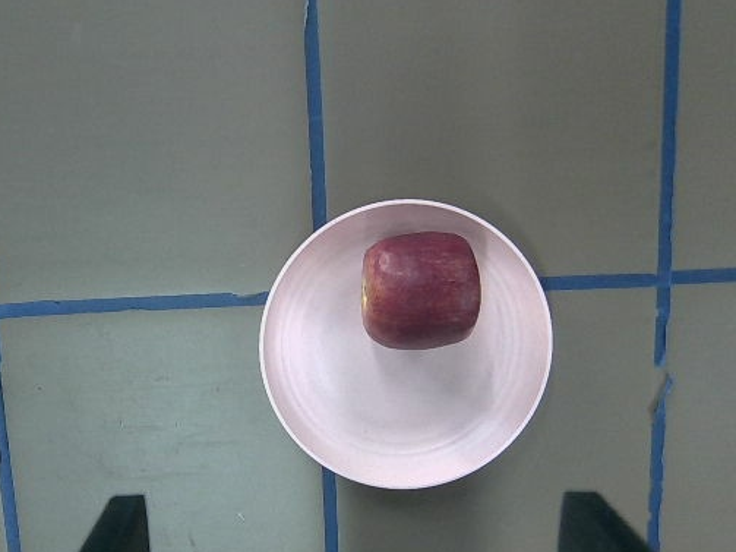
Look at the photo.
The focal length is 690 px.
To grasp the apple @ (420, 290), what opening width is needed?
Roughly 7.1cm.
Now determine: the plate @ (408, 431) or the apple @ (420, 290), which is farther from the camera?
My answer is the plate.
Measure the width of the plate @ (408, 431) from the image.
19.6cm or so.
